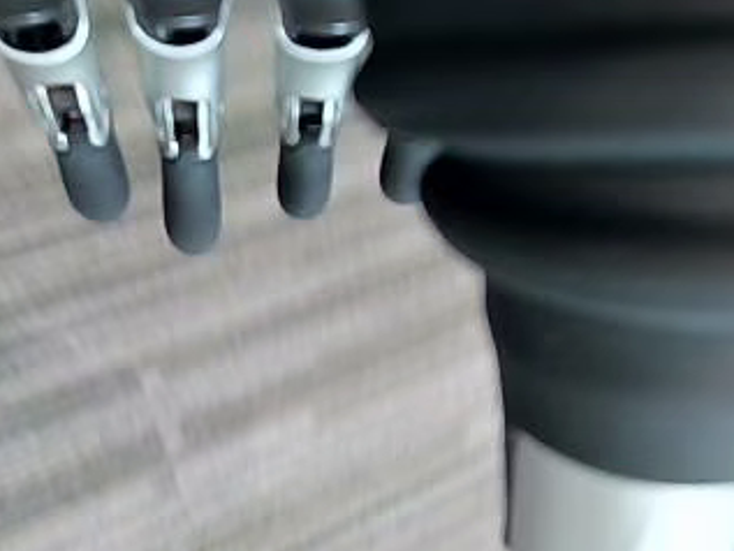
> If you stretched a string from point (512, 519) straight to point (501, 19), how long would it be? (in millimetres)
Roughly 63 mm
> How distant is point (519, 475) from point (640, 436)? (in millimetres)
Roughly 18 mm
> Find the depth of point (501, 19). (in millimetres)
Roughly 53 mm
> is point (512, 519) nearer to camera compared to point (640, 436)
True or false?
False
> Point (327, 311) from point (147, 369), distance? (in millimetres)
Roughly 205 mm
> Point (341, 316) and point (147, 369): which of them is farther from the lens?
Point (341, 316)
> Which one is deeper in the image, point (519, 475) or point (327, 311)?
Point (327, 311)
